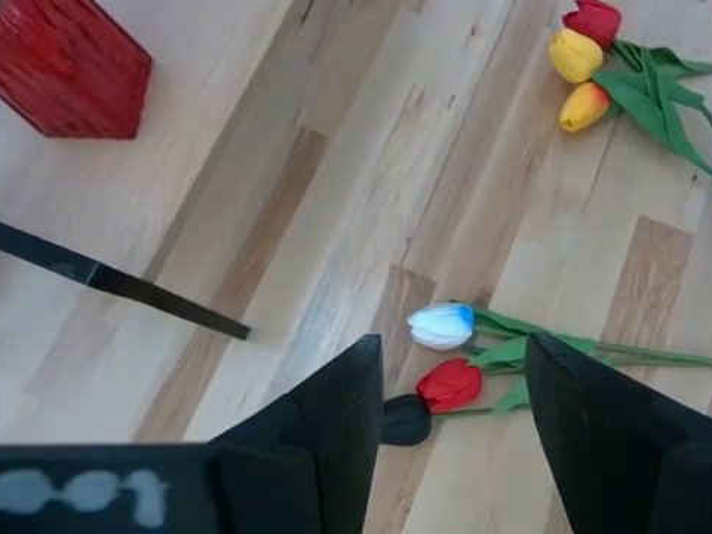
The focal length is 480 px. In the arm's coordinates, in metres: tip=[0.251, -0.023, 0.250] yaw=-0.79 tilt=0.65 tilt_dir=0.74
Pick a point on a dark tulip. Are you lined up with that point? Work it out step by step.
Dark tulip: at (407, 417)
Spot straight below the gripper: (422, 401)
Gap right in the picture ~ -0.011 m
Gap up in the picture ~ -0.011 m
Picture right, in the arm's axes = (cos(yaw), sin(yaw)) = (cos(-0.79), sin(-0.79)) = (0.704, -0.710)
Picture up, in the arm's axes = (-sin(yaw), cos(yaw)) = (0.710, 0.704)
Move = gap right * picture right + gap up * picture up = -0.011 * (0.704, -0.710) + (-0.011) * (0.710, 0.704) = (-0.016, 0.000) m
Target = tip + move = (0.251, -0.023) + (-0.016, 0.000) = (0.235, -0.023) m
Distance to move = sqrt((-0.016)**2 + 0.000**2) = 0.016 m
Lined up (within 0.02 m)? 0.016 < 0.02, so yes
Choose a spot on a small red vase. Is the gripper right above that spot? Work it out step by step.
Small red vase: at (51, 52)
Spot straight below the gripper: (422, 401)
Gap right in the picture ~ -0.169 m
Gap up in the picture ~ 0.141 m
Picture right, in the arm's axes = (cos(yaw), sin(yaw)) = (cos(-0.79), sin(-0.79)) = (0.704, -0.710)
Picture up, in the arm's axes = (-sin(yaw), cos(yaw)) = (0.710, 0.704)
Move = gap right * picture right + gap up * picture up = -0.169 * (0.704, -0.710) + 0.141 * (0.710, 0.704) = (-0.019, 0.219) m
Target = tip + move = (0.251, -0.023) + (-0.019, 0.219) = (0.232, 0.196) m
Distance to move = sqrt((-0.019)**2 + 0.219**2) = 0.220 m
Lined up (within 0.02 m)? 0.220 >= 0.02, so no
